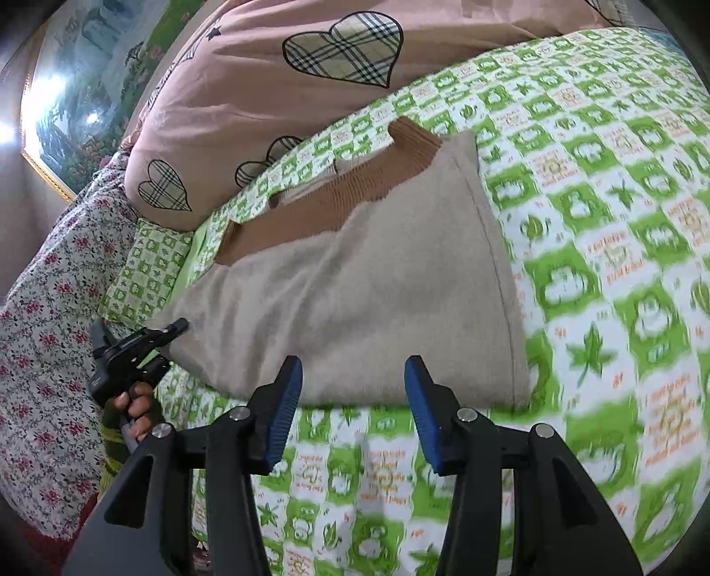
Please report the distance between the lens and the beige sweater located at 355,309.
[A] 42.6 cm
[B] 19.6 cm
-> [B]
Guess how far point 494,250 is from the lens.
[A] 10.1 cm
[B] 14.6 cm
[C] 21.1 cm
[D] 30.4 cm
-> [B]
Estimate depth: point 424,84.
[A] 33.9 cm
[B] 16.9 cm
[C] 68.1 cm
[D] 136.7 cm
-> [A]
Estimate how far the beige sweater located at 355,309 lies from point 379,317 in the physical scene. In cm, please.
-> 2.0 cm
What is the direct line distance between point 494,250 and point 424,84?
[A] 21.3 cm
[B] 36.9 cm
[C] 63.8 cm
-> [B]
Compute the depth of point 235,169 in camera coordinates.
[A] 33.9 cm
[B] 53.9 cm
-> [B]
Estimate depth: point 379,317.
[A] 4.0 cm
[B] 8.6 cm
[C] 1.9 cm
[D] 18.4 cm
-> [D]
